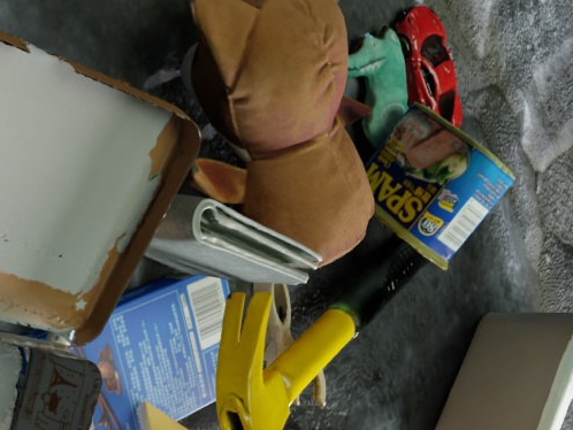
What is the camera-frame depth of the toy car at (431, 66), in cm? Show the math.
Edges: (423, 5), (448, 122)
Real span parallel to the image plane ≈ 9.5 cm
Span in the image = √((448 - 423)² + (122 - 5)²) = 120 px
Focal length ≈ 1060 px
Depth = focal length × real span / span in the image = 1060 × 9.5 / 120 = 83.9 cm
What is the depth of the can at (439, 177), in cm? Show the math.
Edges: (382, 144), (481, 222)
Real span parallel to the image plane ≈ 9.1 cm
Span in the image = √((481 - 382)² + (222 - 144)²) = 126 px
Depth = focal length × real span / span in the image = 1060 × 9.1 / 126 = 76.6 cm
